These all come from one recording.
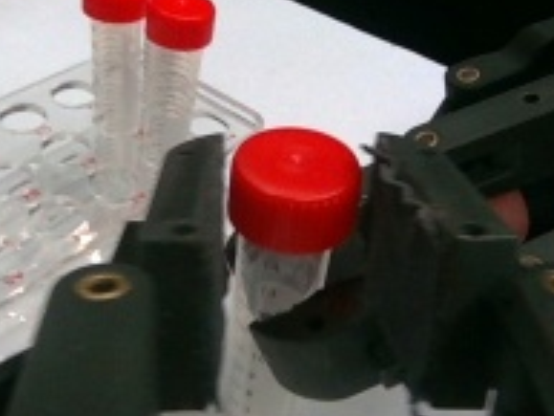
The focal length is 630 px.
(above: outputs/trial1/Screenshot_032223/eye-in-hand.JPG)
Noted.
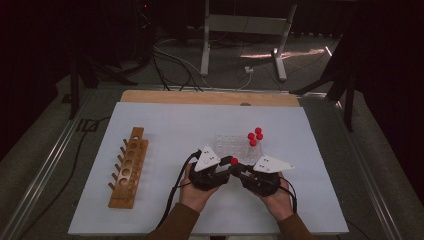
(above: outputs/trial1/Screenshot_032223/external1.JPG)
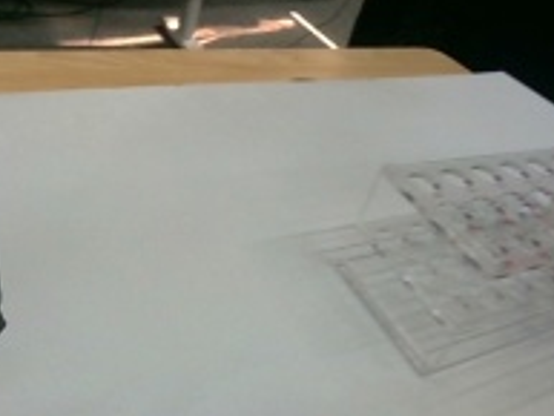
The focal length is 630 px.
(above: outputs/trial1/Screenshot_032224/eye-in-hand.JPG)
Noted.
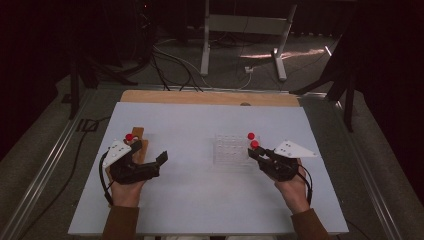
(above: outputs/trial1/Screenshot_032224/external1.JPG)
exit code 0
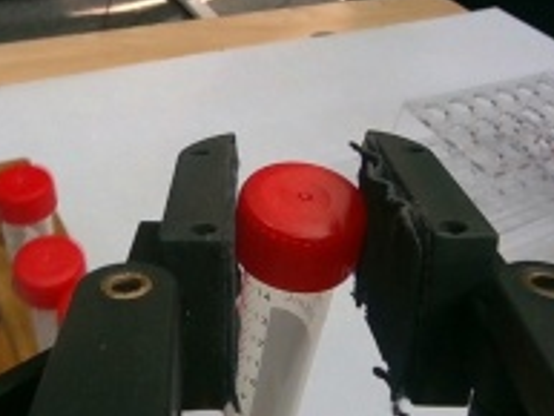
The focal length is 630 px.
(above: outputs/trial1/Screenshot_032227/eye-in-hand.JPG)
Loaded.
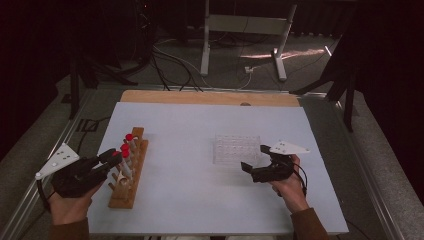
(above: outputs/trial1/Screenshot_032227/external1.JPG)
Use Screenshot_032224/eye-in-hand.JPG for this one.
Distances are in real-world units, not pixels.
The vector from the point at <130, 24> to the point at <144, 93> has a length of 165 cm.
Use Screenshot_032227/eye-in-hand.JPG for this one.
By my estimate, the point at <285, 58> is 57 cm from the camera.
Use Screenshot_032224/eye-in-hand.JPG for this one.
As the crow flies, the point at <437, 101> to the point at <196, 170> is 29 cm.
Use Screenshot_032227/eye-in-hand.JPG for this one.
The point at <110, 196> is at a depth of 39 cm.
